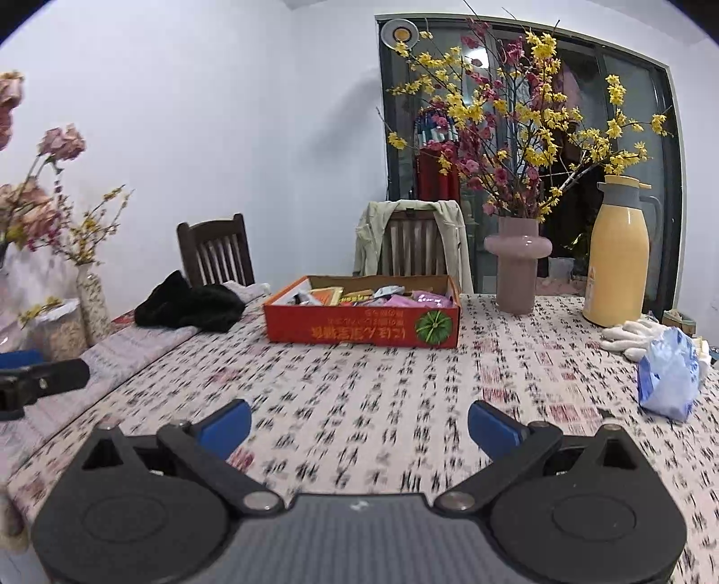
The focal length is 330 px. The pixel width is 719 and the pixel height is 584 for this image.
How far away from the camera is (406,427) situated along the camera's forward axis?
0.343 meters

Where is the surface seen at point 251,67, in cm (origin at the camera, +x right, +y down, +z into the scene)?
(-56.1, -131.8, 126.9)

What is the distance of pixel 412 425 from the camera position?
0.347 m

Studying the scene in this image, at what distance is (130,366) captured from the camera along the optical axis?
18.22 inches

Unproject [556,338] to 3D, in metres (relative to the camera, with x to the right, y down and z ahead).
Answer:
(0.347, 0.026, 0.523)

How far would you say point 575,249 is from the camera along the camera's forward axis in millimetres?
3245

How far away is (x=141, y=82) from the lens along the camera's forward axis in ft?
2.227

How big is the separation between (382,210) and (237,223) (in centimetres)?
65.4

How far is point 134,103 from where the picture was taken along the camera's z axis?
0.684 m

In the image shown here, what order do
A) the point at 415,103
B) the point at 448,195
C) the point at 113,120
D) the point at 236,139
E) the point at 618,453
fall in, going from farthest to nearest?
the point at 415,103 → the point at 448,195 → the point at 236,139 → the point at 113,120 → the point at 618,453

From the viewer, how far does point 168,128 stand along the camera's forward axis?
0.867 metres

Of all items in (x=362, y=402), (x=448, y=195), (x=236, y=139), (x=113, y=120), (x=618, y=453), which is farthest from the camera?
(x=448, y=195)

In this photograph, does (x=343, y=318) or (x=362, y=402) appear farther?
(x=343, y=318)

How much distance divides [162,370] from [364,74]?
6.967 feet

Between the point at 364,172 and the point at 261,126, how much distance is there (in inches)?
28.56

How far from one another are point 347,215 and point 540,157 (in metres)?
1.609

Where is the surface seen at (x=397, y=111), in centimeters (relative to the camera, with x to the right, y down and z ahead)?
(23.7, -137.7, 183.9)

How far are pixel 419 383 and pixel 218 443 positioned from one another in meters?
0.350

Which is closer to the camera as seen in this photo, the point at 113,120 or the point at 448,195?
the point at 113,120

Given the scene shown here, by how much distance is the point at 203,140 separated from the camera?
1.064 meters

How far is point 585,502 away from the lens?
47mm

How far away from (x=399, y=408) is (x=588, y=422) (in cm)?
22.8

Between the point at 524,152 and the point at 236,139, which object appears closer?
the point at 524,152
